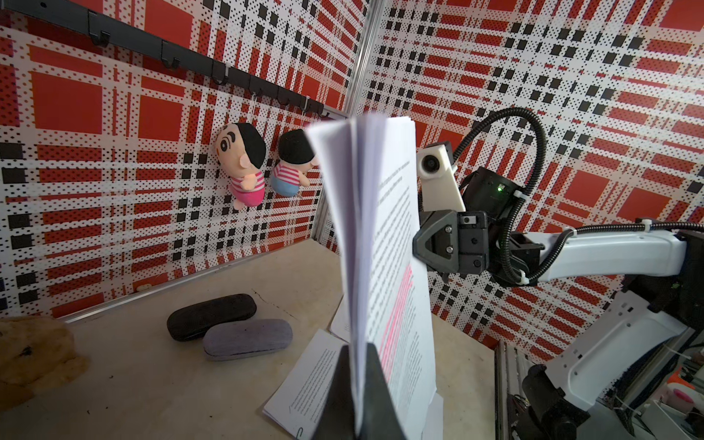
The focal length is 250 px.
<question>Which is more close to camera, the surface at (x=615, y=200) or the surface at (x=552, y=385)? Tell me briefly.</question>
<answer>The surface at (x=552, y=385).</answer>
<question>Which is more close to camera, the surface at (x=105, y=401) or the surface at (x=118, y=138)? Tell me briefly.</question>
<answer>The surface at (x=105, y=401).</answer>
<question>Which is more close to camera, the surface at (x=479, y=233) or the surface at (x=556, y=369)? Tell me briefly.</question>
<answer>The surface at (x=479, y=233).</answer>
<question>What depth would a depth sensor at the camera report for the surface at (x=261, y=240), in meters? Answer in a sentence.</question>
<answer>It's about 0.836 m away.</answer>
<question>Distance from the surface at (x=118, y=138) to the surface at (x=552, y=385), in meters? Answer in a sentence.</question>
<answer>I get 0.853 m.</answer>
